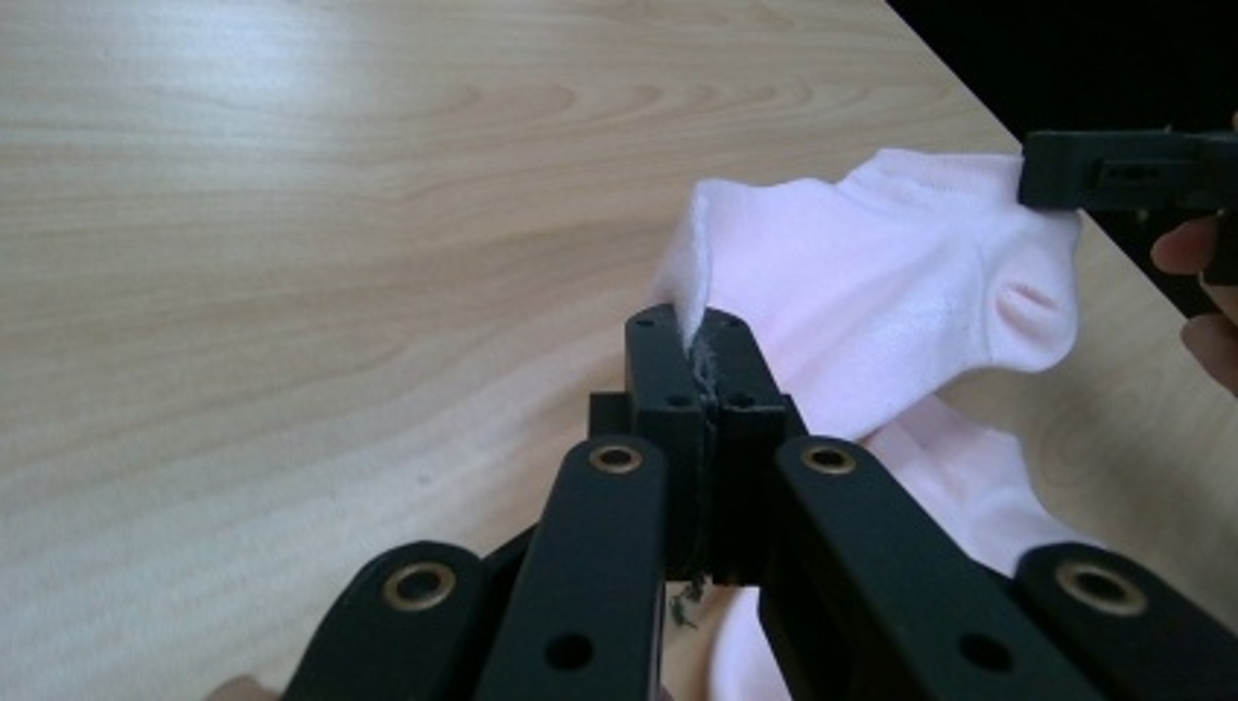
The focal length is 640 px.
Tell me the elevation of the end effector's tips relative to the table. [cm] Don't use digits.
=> Six centimetres.
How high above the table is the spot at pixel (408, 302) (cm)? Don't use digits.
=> Zero centimetres.
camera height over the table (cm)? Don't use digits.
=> Fourteen centimetres.
